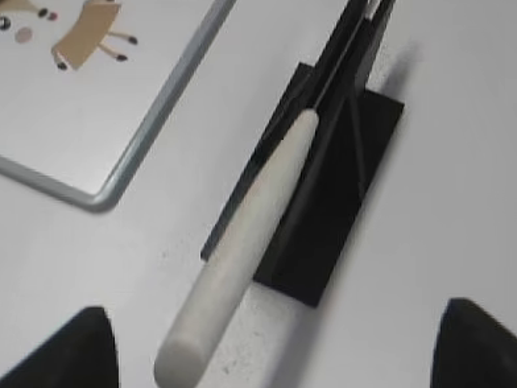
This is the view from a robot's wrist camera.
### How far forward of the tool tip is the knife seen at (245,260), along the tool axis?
Approx. 11.6 cm.

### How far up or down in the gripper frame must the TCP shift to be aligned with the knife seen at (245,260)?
Down by 4.1 cm.

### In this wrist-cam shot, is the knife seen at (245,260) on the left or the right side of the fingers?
Left.

